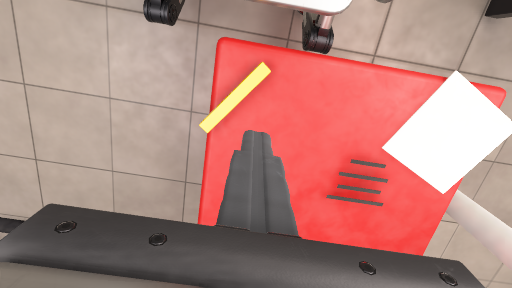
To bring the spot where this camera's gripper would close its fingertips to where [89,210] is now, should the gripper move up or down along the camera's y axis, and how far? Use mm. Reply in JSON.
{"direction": "down", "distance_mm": 19}

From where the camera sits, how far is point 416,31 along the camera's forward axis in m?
0.84

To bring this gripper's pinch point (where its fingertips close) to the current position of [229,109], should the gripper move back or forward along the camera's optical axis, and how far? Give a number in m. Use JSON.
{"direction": "forward", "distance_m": 0.243}

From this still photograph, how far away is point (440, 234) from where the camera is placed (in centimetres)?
113.8

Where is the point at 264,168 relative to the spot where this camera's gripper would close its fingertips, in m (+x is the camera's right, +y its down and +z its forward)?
(0.005, 0.013, -0.066)

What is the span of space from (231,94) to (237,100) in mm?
15

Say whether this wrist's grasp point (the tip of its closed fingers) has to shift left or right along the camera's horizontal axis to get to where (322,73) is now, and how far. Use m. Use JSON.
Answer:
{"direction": "right", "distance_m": 0.118}

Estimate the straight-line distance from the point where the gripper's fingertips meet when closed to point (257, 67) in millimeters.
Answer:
253

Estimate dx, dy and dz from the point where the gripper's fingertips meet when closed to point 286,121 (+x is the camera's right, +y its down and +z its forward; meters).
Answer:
(0.058, -0.043, 0.273)

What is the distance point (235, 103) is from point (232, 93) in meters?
0.02

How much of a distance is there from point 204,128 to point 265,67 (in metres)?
0.15

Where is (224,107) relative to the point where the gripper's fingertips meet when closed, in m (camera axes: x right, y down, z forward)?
(-0.055, -0.065, 0.242)

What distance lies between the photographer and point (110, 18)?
832mm

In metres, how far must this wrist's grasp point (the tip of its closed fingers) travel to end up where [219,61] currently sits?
0.28

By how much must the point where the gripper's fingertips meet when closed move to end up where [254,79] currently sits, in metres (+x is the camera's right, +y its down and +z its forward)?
(-0.002, -0.110, 0.224)

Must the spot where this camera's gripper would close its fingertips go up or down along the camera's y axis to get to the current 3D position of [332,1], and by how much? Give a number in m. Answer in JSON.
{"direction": "up", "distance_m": 0.205}

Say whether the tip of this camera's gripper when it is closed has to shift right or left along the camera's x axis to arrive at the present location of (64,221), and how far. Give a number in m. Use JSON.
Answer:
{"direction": "left", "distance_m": 0.051}

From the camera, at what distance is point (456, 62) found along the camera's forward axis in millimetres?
875

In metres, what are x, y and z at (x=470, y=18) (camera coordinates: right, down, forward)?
(0.696, -0.407, 0.826)

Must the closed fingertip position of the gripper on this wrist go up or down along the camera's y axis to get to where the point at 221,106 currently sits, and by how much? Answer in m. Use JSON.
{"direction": "up", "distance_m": 0.067}
